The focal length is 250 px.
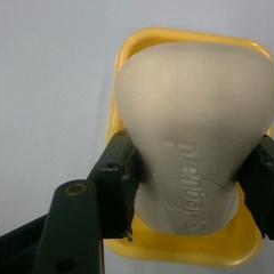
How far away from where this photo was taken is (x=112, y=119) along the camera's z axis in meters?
0.132

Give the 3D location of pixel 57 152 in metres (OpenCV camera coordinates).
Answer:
(-0.053, 0.010, 0.173)

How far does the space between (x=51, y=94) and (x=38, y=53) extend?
0.030 m

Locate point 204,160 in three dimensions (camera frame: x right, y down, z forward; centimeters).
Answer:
(1.8, 0.6, 6.4)

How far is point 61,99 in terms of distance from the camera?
0.175 m

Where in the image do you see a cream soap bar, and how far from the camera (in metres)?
(197, 130), 0.060 metres

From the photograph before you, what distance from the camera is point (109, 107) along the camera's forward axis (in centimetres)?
17.2

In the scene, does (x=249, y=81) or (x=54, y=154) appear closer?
(x=249, y=81)

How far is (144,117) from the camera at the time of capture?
0.205 ft

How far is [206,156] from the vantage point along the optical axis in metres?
0.064

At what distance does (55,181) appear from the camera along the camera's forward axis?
0.172 m

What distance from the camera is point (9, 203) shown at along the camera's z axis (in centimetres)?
17.3

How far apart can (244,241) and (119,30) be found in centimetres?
15.7

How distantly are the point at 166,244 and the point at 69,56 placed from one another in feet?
0.451

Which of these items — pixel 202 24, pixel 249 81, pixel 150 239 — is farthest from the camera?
pixel 202 24

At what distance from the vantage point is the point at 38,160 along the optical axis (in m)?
0.174

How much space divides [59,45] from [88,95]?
0.041 m

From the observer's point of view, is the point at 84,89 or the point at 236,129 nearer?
the point at 236,129
